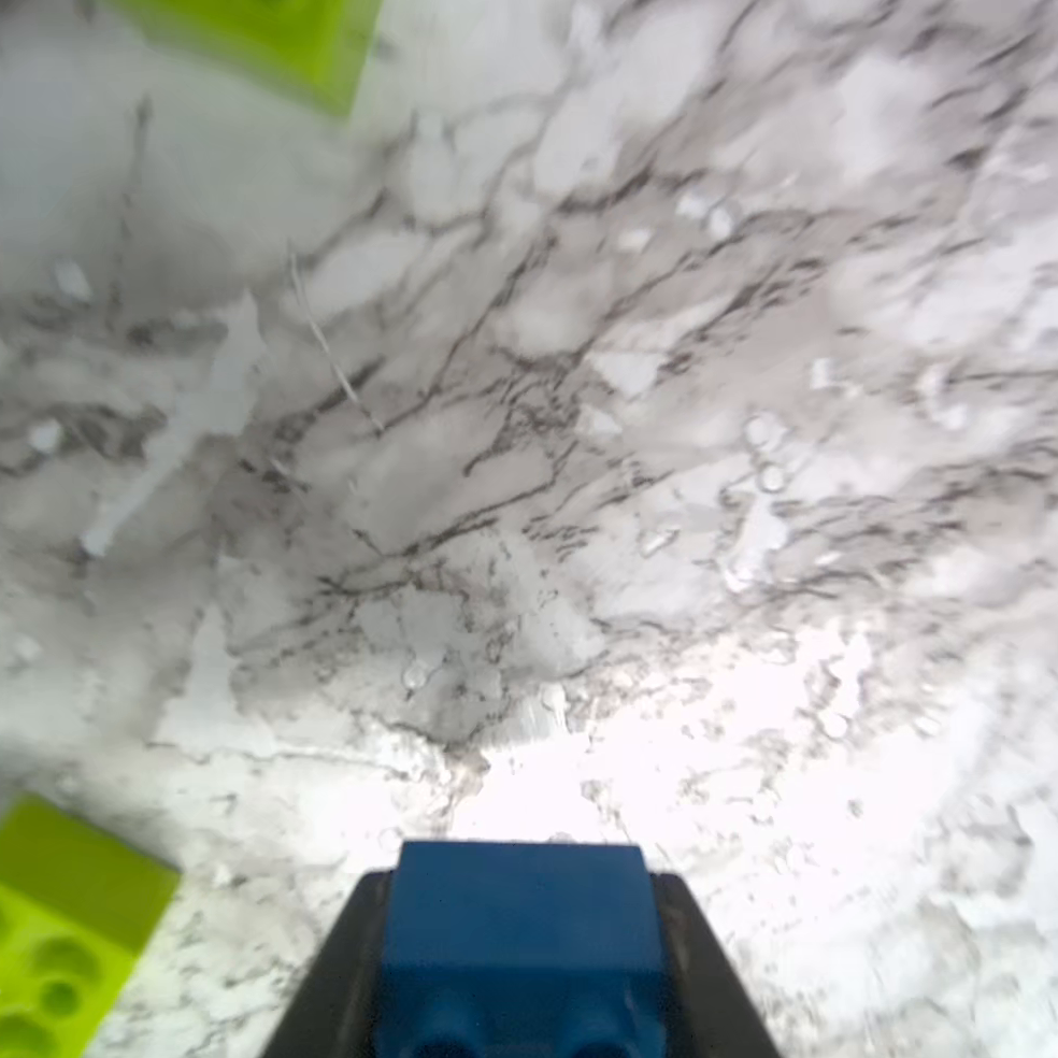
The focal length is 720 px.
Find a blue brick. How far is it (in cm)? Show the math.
Location: (524, 989)
Opposite edges: (379, 986), (667, 986)
Apparent size = 667 − 379 = 288 px
Physical size ≈ 2.8 cm
Depth = focal length × physical size / apparent size = 720 × 2.8 / 288 = 7.0 cm
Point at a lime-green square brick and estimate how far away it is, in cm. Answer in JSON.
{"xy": [51, 904], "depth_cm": 11.1}
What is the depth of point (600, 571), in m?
0.12
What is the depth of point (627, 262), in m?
0.11
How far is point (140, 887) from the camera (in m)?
0.12
